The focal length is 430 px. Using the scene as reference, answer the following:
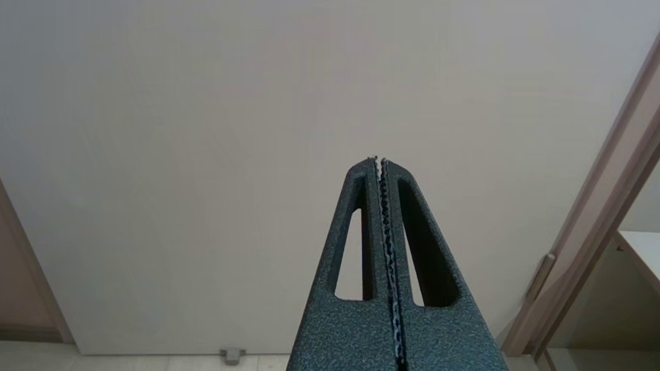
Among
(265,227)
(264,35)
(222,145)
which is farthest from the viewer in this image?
(265,227)

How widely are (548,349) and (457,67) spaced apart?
0.691 metres

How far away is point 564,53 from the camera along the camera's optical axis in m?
0.552

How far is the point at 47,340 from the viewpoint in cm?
94.1

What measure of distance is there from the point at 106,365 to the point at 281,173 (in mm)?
628

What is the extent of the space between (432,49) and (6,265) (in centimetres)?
88.2

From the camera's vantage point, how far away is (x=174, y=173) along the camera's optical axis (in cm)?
66.0

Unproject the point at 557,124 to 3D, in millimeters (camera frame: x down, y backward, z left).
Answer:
(-89, -615, -330)

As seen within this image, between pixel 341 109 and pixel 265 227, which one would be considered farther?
pixel 265 227

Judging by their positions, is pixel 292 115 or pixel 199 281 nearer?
pixel 292 115

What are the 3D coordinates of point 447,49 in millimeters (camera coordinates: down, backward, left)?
(-174, -550, -151)

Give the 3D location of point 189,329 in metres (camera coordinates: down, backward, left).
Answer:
(0.301, -0.884, 0.293)

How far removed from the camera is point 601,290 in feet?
2.582

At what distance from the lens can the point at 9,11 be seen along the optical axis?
1.715ft

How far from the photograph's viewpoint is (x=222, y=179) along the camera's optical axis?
66.7 cm

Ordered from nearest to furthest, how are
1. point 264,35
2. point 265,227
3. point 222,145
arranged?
1. point 264,35
2. point 222,145
3. point 265,227

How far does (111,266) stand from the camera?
772 millimetres

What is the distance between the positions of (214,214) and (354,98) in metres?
0.303

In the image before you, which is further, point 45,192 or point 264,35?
point 45,192

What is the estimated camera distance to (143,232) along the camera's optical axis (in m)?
0.727

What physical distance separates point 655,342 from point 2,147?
1.267m

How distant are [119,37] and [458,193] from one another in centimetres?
53.2

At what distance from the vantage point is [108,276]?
788mm
